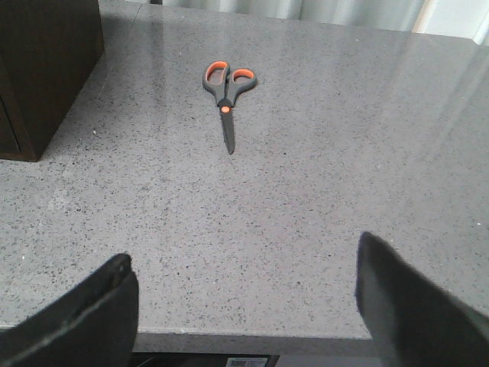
the scissors approach-axis distance ahead of gripper (mm): 447
the scissors lateral side vs the fingertips: left
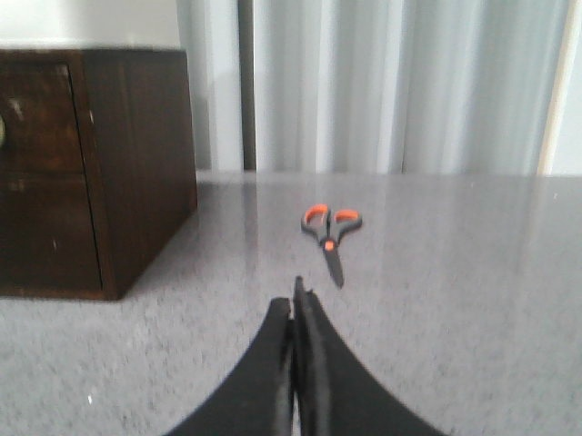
the scissors approach-axis distance ahead of gripper (mm): 413
the scissors lateral side vs the fingertips: right
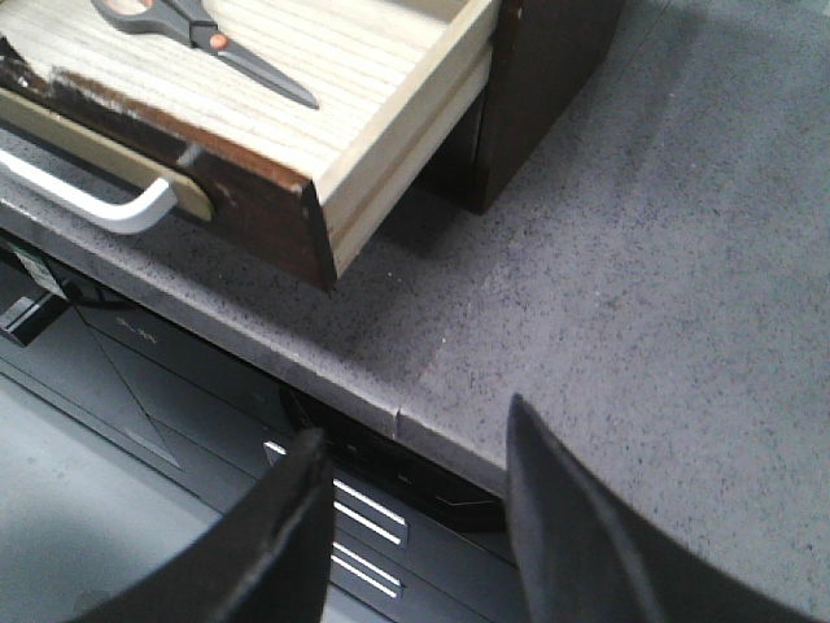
the scissors approach-axis distance ahead of gripper (mm): 334
the scissors lateral side vs the fingertips: left
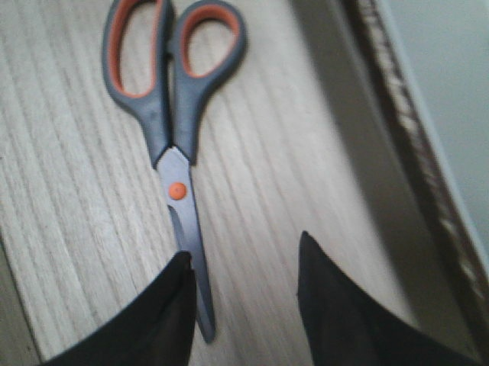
the scissors approach-axis distance ahead of gripper (mm): 101
the scissors lateral side vs the fingertips: left
